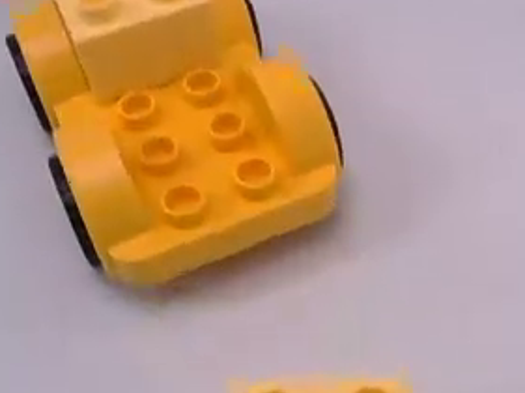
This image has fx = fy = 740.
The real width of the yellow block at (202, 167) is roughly 5.6 centimetres.
